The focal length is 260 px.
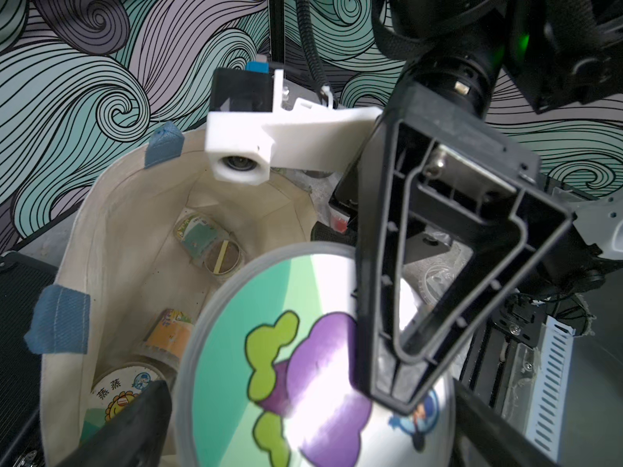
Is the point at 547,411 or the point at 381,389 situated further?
the point at 547,411

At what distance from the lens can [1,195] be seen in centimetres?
42.1

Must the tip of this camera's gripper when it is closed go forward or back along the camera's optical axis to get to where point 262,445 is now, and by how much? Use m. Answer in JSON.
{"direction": "back", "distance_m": 0.023}

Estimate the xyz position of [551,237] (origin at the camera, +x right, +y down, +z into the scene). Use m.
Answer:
(0.080, 0.001, 0.091)

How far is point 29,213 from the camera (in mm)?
462

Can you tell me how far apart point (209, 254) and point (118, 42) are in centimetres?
40.6

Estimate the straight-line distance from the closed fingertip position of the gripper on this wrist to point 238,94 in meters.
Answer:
0.123

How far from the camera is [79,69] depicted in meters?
0.439

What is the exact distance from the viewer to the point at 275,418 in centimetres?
7.4

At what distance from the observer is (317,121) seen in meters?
0.126

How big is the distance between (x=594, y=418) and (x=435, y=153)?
516mm

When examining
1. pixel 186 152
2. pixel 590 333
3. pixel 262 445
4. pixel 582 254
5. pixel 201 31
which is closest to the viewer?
pixel 262 445

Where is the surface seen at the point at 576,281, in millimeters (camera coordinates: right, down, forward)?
(354, 60, 364)

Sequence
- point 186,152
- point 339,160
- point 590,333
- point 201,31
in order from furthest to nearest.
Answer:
1. point 201,31
2. point 590,333
3. point 186,152
4. point 339,160

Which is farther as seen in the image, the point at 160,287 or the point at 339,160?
the point at 160,287

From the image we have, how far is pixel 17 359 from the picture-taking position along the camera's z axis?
11.72 inches

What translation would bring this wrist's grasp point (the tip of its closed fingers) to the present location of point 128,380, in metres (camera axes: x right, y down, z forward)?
(-0.195, 0.098, 0.179)

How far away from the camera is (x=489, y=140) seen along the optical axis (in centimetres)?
9.7

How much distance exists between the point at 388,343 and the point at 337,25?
0.797 m

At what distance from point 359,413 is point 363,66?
31.24 inches

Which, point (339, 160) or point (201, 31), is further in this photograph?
point (201, 31)

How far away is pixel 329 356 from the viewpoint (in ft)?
0.267

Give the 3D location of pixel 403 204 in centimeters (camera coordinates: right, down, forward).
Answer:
(3.1, -0.9, 9.0)

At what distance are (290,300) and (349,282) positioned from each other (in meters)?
0.021

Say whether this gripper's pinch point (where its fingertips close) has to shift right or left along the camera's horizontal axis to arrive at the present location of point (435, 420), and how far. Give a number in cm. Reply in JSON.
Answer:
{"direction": "right", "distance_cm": 4.2}

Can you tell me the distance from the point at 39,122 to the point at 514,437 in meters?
0.662

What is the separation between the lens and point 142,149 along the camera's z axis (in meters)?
0.220
